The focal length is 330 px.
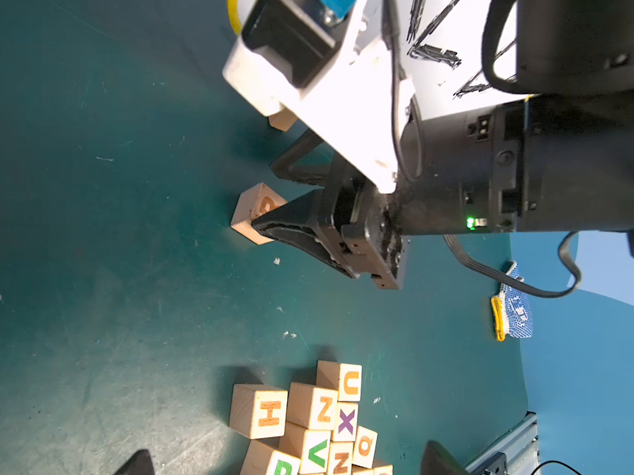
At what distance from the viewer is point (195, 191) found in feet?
0.752

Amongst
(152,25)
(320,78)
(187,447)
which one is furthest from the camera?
(152,25)

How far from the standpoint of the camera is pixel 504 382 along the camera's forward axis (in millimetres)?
600

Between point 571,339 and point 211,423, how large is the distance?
704mm

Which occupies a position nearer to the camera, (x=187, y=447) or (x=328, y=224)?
(x=328, y=224)

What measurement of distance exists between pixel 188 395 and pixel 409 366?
27.5cm

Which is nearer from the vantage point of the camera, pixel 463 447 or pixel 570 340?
pixel 463 447

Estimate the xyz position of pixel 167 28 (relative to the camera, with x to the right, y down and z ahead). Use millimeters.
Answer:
(-106, -136, 230)

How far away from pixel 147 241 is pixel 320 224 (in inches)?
4.46

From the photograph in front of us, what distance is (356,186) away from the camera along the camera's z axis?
175mm

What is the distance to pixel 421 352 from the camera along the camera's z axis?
418 mm

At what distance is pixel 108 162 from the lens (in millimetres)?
191

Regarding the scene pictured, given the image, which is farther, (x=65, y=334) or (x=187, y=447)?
(x=187, y=447)

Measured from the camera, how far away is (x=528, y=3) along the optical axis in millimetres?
109

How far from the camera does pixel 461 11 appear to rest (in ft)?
0.878

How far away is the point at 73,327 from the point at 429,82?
323mm

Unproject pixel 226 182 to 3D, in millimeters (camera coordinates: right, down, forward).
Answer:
(-70, -38, 248)

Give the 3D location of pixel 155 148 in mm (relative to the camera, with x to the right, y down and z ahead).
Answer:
(-108, -55, 213)

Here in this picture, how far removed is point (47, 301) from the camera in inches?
6.28

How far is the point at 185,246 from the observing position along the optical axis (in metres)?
0.218

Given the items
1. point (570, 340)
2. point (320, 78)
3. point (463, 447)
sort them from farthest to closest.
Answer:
point (570, 340)
point (463, 447)
point (320, 78)

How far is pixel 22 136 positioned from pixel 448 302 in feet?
1.600

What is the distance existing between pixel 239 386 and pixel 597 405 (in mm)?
716
